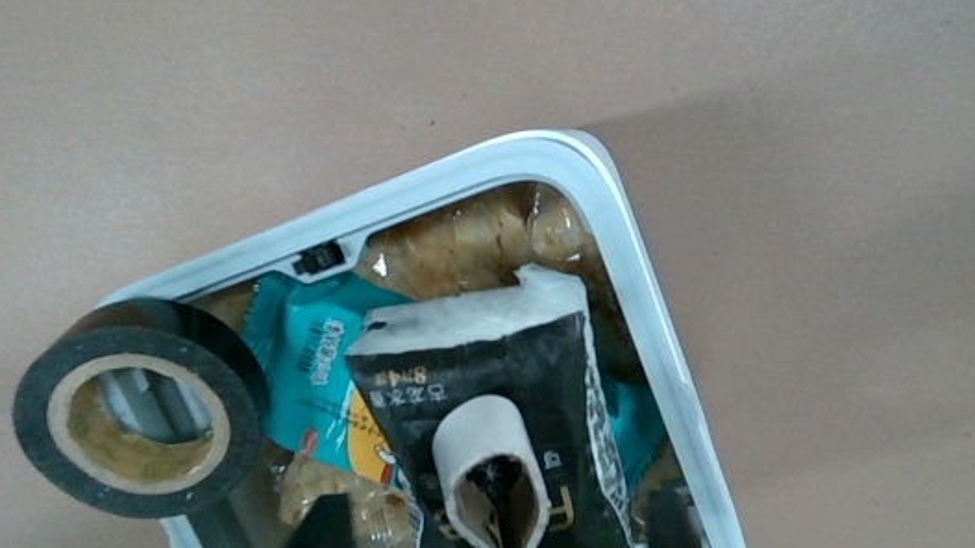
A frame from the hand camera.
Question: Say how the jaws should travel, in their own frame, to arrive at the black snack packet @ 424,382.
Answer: left by 0.8 in / up by 1.1 in / forward by 0.8 in

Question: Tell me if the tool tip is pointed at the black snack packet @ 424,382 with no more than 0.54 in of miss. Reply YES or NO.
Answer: NO

